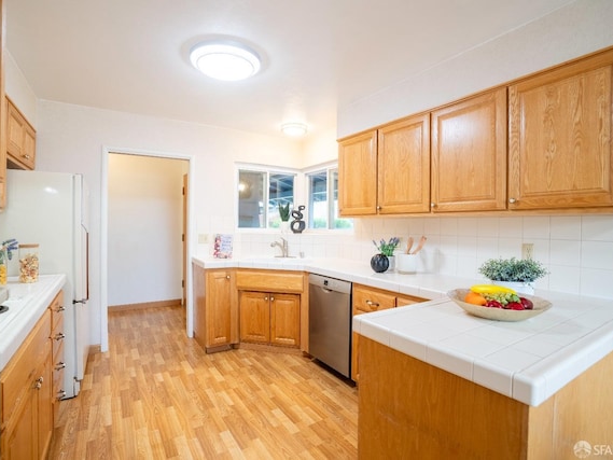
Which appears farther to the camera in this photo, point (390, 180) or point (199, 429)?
point (390, 180)

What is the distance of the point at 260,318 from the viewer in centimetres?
307

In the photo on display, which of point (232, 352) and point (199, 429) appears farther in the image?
point (232, 352)

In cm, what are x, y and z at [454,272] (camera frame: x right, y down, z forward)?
(111, 32, 236)

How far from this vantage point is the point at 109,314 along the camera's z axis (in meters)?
4.22

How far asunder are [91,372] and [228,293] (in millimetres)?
1292

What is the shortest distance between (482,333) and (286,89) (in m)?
2.27

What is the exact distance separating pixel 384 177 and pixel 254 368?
78.4 inches

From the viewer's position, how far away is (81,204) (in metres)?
2.29

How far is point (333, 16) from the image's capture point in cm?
168

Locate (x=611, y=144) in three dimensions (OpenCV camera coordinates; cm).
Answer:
(140, -39, 144)

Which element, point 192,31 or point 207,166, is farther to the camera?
point 207,166

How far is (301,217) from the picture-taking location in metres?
3.60

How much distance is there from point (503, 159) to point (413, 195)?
629 mm

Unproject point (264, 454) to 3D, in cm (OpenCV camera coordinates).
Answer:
(-23, 124, 170)

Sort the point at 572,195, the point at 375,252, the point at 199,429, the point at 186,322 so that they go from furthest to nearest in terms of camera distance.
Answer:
the point at 186,322, the point at 375,252, the point at 199,429, the point at 572,195

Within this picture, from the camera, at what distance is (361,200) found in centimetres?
272

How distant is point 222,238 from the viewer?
11.1ft

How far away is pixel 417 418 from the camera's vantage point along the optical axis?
40.1 inches

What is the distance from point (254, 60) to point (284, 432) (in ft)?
7.79

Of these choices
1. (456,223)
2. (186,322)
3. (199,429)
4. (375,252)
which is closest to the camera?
(199,429)

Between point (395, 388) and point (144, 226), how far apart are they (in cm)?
444

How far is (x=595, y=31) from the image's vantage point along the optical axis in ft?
4.93
